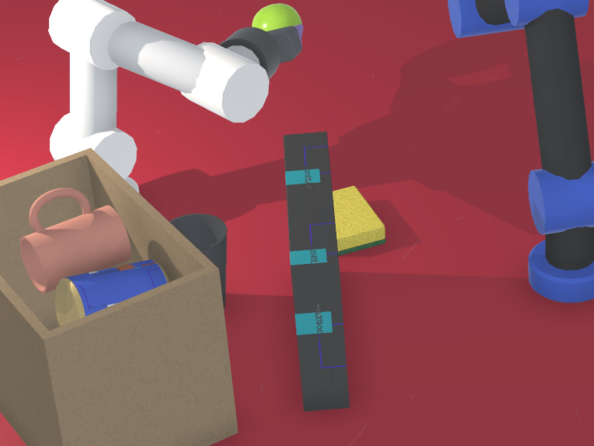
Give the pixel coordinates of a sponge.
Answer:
(356, 222)

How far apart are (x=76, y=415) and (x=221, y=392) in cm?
17.4

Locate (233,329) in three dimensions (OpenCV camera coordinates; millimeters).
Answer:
(-75, 125, 2254)

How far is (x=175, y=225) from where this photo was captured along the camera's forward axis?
226.6 centimetres

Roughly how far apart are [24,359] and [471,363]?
1.686 ft

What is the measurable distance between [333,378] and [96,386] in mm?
279

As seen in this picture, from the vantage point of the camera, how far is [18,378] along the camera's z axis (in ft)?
6.67

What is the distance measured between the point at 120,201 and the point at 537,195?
18.84 inches

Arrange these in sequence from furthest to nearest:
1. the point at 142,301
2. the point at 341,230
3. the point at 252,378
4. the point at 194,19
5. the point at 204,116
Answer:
the point at 194,19 → the point at 204,116 → the point at 341,230 → the point at 252,378 → the point at 142,301

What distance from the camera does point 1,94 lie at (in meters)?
2.76

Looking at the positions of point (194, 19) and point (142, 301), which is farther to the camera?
point (194, 19)

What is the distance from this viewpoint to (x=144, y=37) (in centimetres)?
231.7

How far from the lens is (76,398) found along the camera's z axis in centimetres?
195.3

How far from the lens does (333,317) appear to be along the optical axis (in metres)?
2.05

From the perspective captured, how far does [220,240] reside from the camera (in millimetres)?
2220

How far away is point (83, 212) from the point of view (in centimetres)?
208.9

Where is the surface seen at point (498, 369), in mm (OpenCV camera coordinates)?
(227, 165, 2156)

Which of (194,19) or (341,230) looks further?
(194,19)

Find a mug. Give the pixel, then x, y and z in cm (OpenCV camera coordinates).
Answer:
(73, 242), at (-24.0, 2.1, 205.3)
